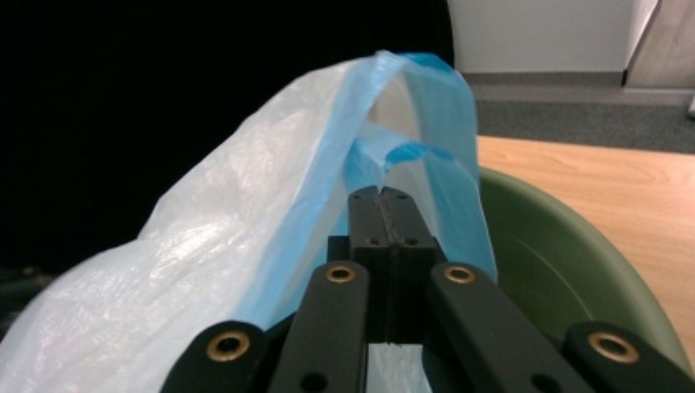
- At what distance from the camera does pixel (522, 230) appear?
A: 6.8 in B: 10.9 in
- A: 6.8 in
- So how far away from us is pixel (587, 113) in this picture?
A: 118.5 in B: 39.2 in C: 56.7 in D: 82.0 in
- C: 56.7 in
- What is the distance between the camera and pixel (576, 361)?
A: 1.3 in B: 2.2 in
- B: 2.2 in
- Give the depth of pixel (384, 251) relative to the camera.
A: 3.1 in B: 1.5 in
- A: 3.1 in
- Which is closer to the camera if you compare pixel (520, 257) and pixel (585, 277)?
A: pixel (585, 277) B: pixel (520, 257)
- A: pixel (585, 277)
